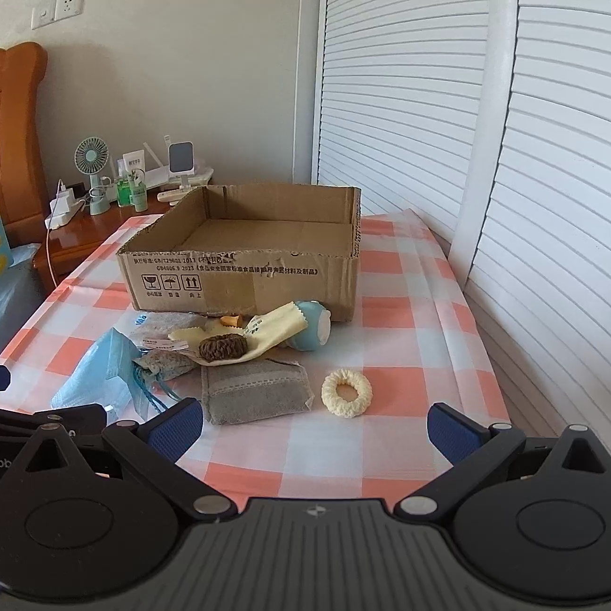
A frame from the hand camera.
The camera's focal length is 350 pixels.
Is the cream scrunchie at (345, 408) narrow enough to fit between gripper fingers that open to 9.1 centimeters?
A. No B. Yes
B
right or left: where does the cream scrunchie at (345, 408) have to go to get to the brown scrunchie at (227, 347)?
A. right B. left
B
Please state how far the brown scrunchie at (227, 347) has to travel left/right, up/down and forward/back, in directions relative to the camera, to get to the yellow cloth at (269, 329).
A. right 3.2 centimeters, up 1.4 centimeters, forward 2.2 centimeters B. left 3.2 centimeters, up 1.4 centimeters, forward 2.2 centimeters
A
